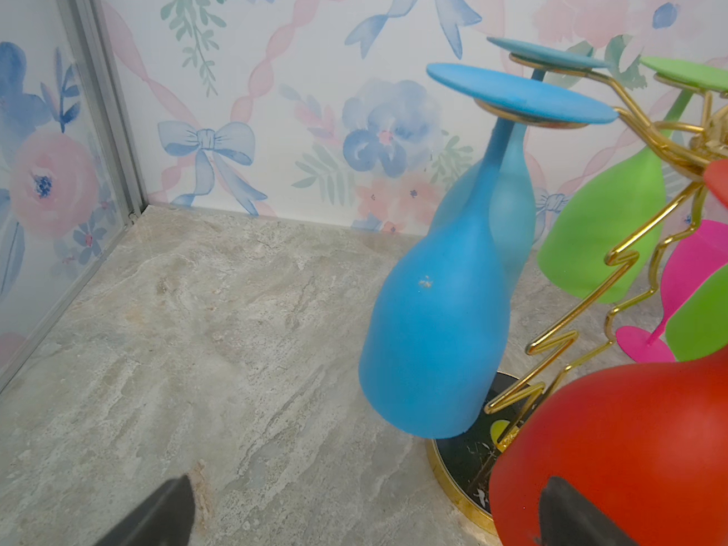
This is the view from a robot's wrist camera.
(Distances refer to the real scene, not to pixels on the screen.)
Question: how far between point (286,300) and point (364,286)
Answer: 110 mm

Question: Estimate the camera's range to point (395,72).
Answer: 524 mm

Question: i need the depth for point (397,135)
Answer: 573 mm

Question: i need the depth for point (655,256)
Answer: 236 mm

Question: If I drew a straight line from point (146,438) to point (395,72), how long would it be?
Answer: 502 mm

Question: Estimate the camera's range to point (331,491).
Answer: 321 mm

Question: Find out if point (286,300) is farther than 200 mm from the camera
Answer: yes

